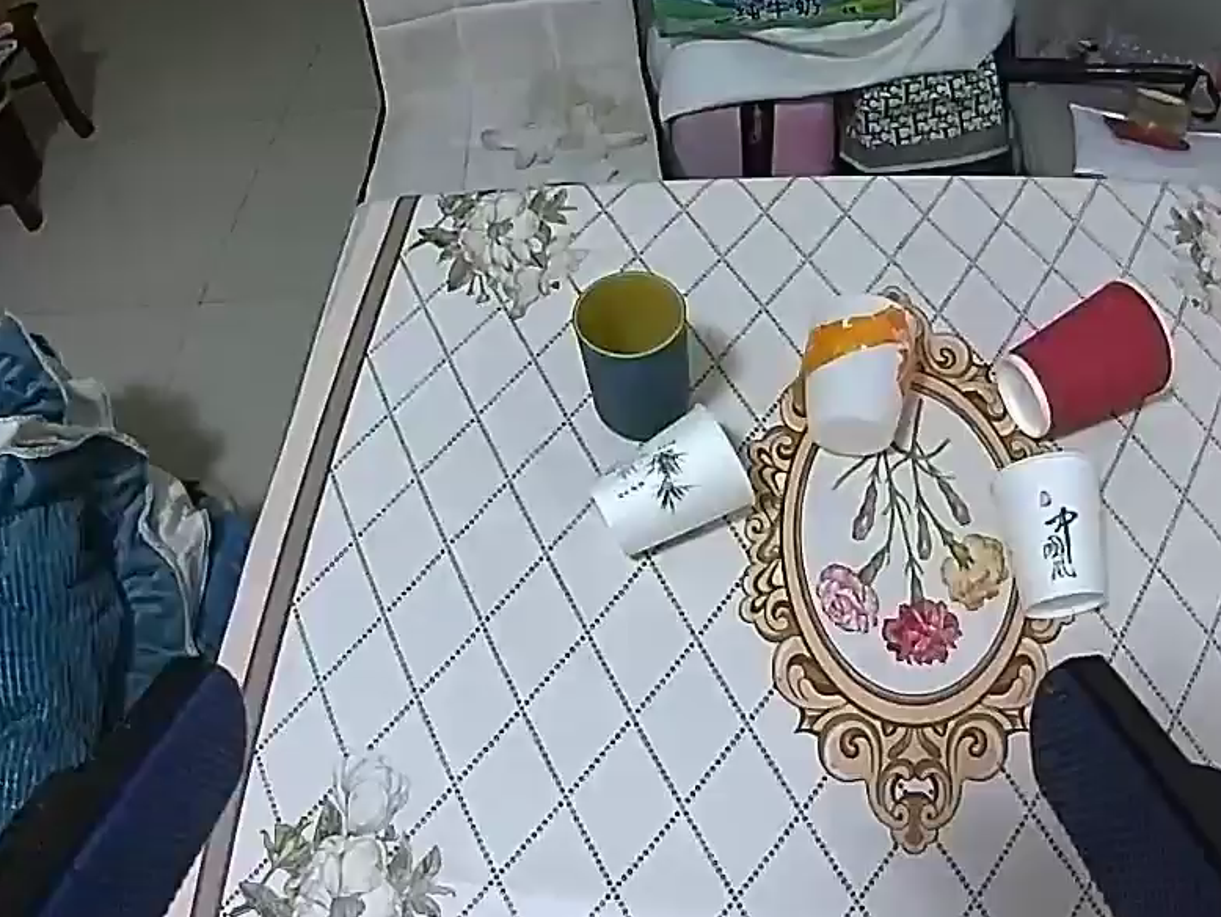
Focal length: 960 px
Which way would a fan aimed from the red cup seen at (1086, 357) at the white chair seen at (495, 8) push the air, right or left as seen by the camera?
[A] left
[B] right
[A] left

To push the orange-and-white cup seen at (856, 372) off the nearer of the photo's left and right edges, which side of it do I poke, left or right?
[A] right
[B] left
[B] left

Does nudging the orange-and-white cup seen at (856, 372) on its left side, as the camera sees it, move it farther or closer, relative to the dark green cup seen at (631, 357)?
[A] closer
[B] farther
[B] farther

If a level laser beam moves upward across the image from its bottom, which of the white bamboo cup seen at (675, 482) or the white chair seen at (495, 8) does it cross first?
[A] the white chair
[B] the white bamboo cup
[B] the white bamboo cup

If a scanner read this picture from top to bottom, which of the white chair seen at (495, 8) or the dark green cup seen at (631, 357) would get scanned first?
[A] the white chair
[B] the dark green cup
[A] the white chair

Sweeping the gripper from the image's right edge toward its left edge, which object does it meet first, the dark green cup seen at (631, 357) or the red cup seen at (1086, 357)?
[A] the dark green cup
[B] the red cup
[B] the red cup

